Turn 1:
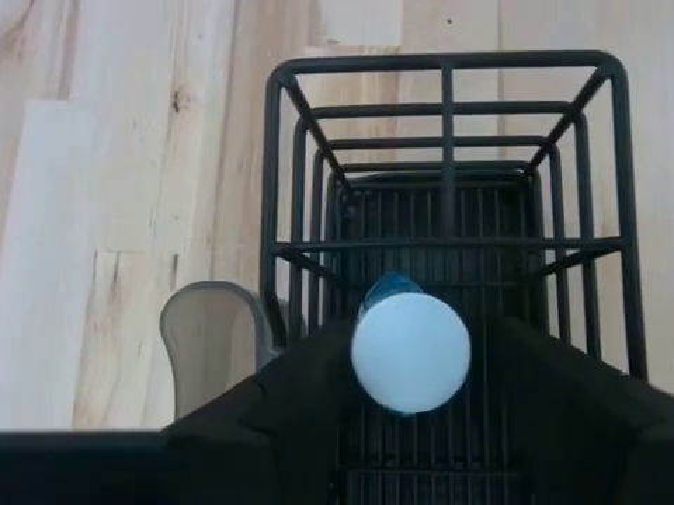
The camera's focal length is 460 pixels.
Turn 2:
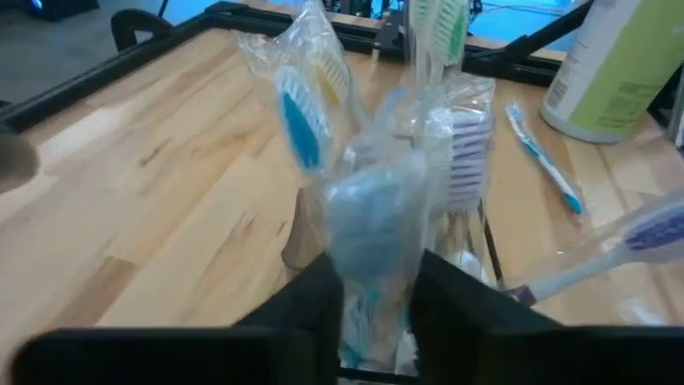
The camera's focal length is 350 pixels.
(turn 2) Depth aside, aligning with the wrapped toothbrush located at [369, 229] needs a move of 0.4 cm to the left and 2.0 cm up.
